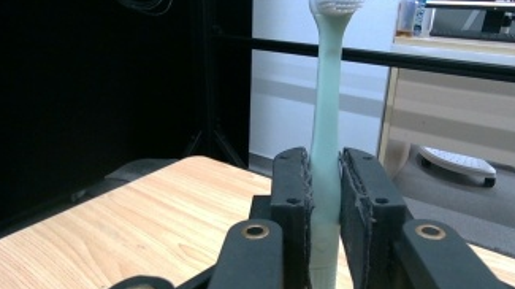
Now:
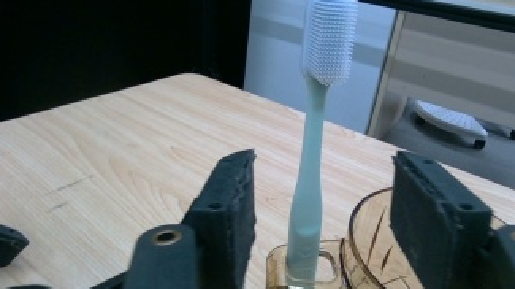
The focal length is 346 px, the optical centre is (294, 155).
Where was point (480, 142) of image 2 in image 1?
[490, 180]
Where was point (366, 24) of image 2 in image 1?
[363, 77]
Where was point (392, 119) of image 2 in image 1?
[398, 164]
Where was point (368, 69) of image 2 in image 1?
[368, 119]
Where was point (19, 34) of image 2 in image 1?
[36, 118]
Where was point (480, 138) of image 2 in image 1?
[490, 177]
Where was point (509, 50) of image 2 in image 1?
[504, 92]
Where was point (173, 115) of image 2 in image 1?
[180, 206]
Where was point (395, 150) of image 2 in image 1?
hidden
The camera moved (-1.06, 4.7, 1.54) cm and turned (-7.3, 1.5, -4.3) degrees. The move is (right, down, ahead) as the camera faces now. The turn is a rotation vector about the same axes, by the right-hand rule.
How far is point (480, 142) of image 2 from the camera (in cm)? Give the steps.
Match in image 1: (490, 180)
Lens distortion: small
Corrected for the turn = (490, 180) rotated by (7.3, -1.5, 4.3) degrees = (477, 150)
Shift in y = 150 - 142 = 8 px, too small to triangulate
Depth ≈ 191.0 cm
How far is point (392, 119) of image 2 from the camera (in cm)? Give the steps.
Match in image 1: (398, 164)
Lens distortion: small
Corrected for the turn = (398, 164) rotated by (7.3, -1.5, 4.3) degrees = (389, 127)
Shift in y = 127 - 119 = 8 px, too small to triangulate
Depth ≈ 190.2 cm
